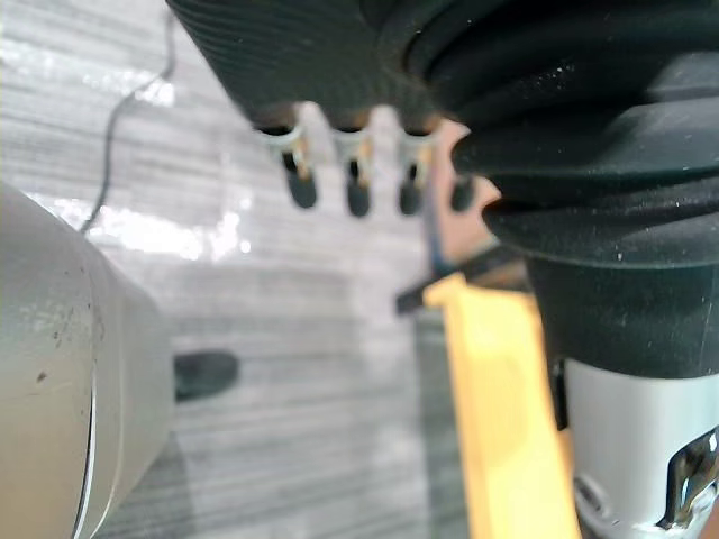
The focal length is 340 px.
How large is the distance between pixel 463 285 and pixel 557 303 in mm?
453

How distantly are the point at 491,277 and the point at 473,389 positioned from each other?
166 mm

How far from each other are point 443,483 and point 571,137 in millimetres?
715

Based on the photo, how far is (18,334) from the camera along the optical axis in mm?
113

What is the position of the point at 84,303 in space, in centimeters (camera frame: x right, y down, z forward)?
(-12.3, 0.9, 14.6)

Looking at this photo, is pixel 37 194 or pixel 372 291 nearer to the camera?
pixel 37 194

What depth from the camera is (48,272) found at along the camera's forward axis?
13.1 cm

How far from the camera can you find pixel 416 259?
0.77 m

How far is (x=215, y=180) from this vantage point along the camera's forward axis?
592 millimetres

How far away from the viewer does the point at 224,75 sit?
4.04 inches

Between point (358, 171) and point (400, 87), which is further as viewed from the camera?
point (358, 171)

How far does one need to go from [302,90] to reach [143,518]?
547 millimetres

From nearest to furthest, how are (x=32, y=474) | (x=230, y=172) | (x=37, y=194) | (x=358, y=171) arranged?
(x=32, y=474) < (x=358, y=171) < (x=37, y=194) < (x=230, y=172)

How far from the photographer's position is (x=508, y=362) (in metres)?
0.53

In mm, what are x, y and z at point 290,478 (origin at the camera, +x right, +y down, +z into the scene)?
(-119, 301, 517)

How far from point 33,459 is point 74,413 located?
0.02 m

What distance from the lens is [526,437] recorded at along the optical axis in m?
0.50

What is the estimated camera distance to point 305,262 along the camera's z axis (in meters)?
0.63

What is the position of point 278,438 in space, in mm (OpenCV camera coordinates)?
(-140, 243, 524)

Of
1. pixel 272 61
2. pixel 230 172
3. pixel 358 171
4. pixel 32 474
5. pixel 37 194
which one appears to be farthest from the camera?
pixel 230 172

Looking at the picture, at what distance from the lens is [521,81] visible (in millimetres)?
61

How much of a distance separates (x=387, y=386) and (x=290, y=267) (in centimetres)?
28.8

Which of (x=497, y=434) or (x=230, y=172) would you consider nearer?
(x=497, y=434)
